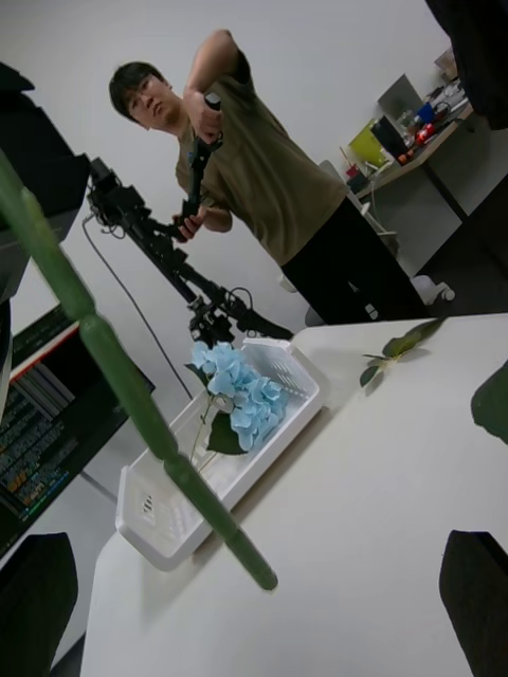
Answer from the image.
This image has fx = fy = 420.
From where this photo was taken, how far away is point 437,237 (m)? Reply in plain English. The camera sees point 437,237 at a depth of 2.68 m.
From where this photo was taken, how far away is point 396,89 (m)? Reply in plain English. The camera sees point 396,89 at a depth of 2.43 m.
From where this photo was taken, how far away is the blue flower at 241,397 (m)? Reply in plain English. The camera sees the blue flower at 241,397 at a depth of 0.71 m.
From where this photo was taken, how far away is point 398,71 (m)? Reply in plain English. The camera sees point 398,71 at a depth of 2.55 m.
